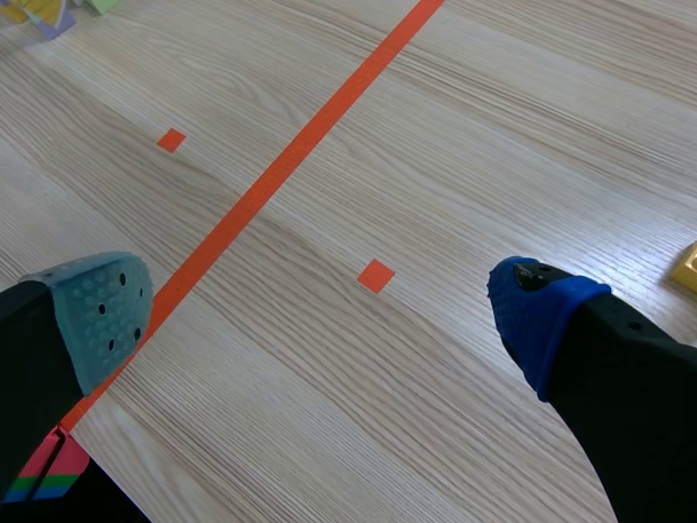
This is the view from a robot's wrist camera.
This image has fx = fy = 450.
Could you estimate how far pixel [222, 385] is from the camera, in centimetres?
30.2
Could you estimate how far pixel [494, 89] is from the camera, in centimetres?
36.0
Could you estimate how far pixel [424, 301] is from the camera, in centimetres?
30.4
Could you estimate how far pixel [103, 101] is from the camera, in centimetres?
41.7
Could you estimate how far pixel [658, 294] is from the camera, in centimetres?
28.2
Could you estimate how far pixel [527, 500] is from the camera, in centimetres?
25.2
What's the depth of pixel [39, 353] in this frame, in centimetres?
8.4
